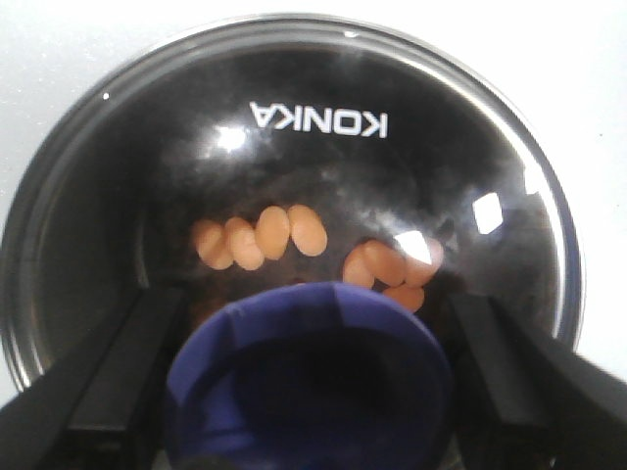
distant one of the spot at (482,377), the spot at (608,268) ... The spot at (608,268).
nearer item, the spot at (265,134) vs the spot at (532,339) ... The spot at (532,339).
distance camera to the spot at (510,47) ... 24.5 centimetres.
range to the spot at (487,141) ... 22.9 centimetres.
